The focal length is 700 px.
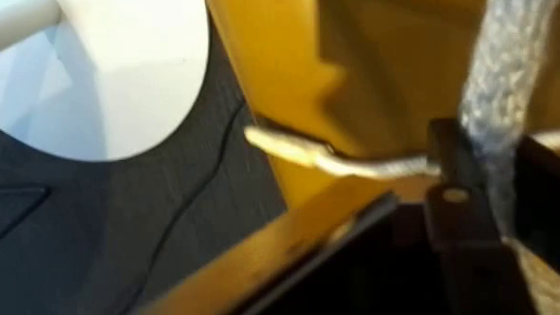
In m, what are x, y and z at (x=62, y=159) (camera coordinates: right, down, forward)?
(-0.412, 0.001, 1.398)

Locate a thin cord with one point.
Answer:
(385, 167)

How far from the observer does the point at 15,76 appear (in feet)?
4.37

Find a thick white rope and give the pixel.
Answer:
(521,0)

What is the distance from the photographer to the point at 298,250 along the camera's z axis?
0.11 m

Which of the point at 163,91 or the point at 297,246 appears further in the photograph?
the point at 163,91

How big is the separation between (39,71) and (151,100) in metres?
0.22

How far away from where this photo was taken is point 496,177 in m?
0.15

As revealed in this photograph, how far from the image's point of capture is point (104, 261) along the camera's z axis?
1.49 metres

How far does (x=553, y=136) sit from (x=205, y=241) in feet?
3.85

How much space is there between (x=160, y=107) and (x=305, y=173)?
1000mm

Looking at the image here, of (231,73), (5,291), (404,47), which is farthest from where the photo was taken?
(5,291)

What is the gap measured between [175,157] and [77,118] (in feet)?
0.65

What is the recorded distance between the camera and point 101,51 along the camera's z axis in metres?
1.23

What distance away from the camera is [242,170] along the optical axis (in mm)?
1244

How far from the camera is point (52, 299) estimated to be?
5.299ft

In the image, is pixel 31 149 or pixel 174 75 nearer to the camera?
pixel 174 75

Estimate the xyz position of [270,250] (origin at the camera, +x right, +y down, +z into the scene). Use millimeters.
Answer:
(-1, 15, 113)

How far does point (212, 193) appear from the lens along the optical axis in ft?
4.26
